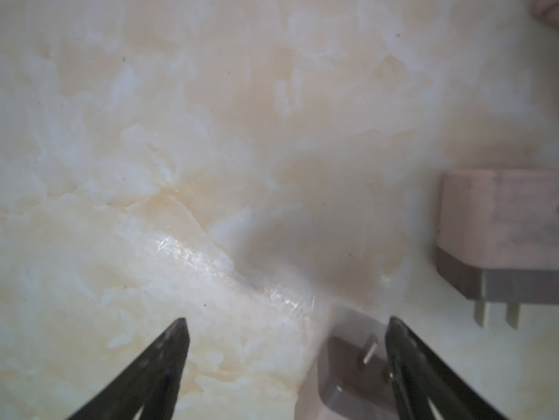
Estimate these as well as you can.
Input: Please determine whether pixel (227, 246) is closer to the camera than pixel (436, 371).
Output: no
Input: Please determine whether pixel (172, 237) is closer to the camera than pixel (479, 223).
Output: no
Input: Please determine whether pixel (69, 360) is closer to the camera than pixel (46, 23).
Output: no
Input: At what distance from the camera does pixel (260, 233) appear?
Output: 4.6 in
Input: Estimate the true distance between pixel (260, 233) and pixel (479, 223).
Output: 3.5 in
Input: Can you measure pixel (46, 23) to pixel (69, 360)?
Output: 6.7 in
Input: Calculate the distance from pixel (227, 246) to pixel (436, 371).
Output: 3.7 in
